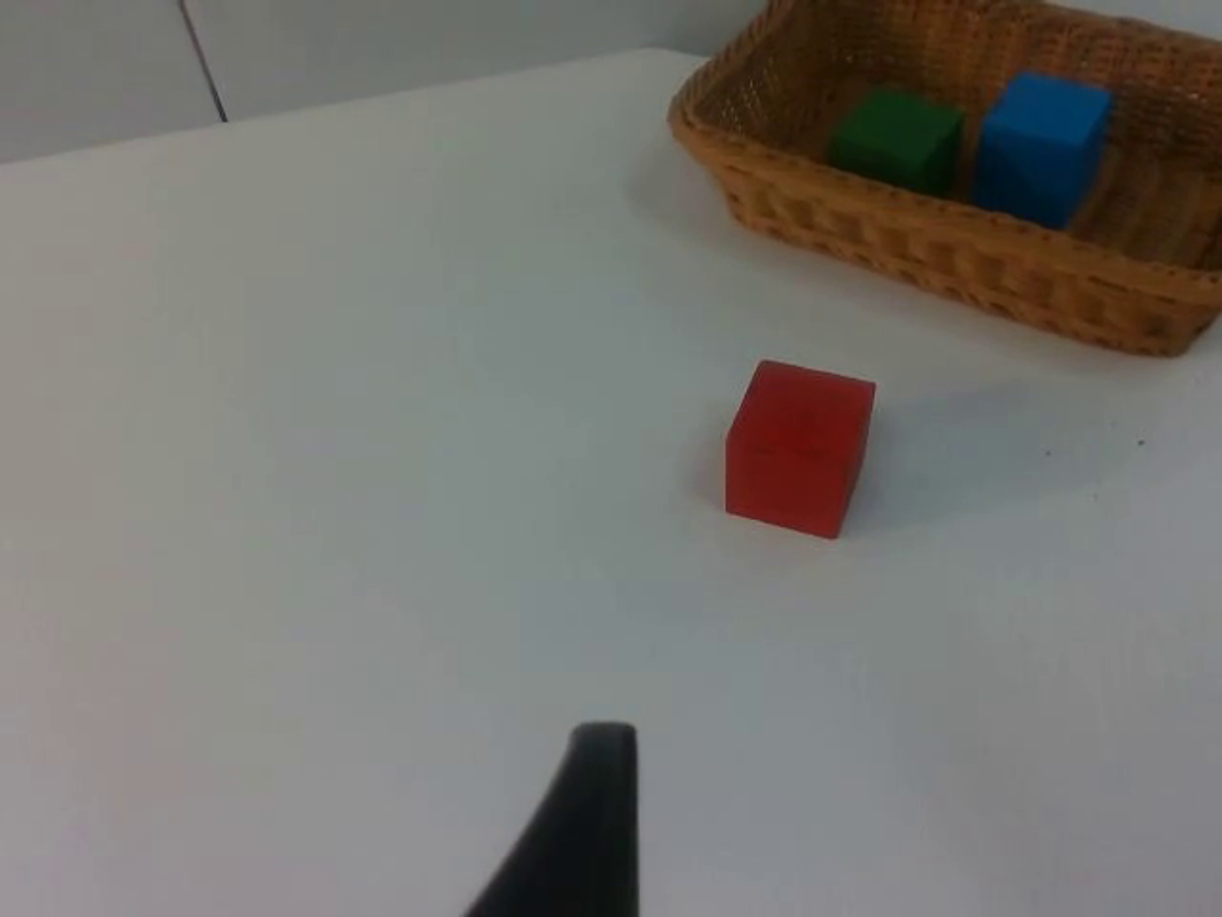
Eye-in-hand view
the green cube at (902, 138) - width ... 2.3 inches
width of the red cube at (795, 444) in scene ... 2.1 inches
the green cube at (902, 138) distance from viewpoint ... 22.4 inches
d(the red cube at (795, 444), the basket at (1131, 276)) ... 6.5 inches
